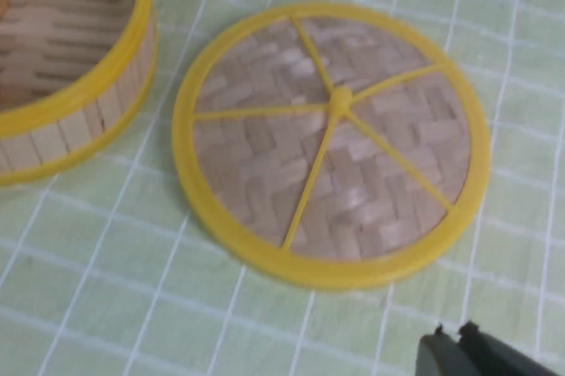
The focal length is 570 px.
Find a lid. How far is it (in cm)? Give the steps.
Location: (328, 122)
Opposite edges: (174, 146), (487, 146)
Span in the image = 487 − 174 = 313 px
Real span ≈ 21.8 cm
Depth = focal length × real span / span in the image = 570 × 21.8 / 313 = 39.7 cm
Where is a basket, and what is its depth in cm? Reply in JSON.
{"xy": [68, 48], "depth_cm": 41.6}
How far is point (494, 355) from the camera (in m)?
0.104
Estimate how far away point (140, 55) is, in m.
0.393
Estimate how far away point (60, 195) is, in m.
0.405
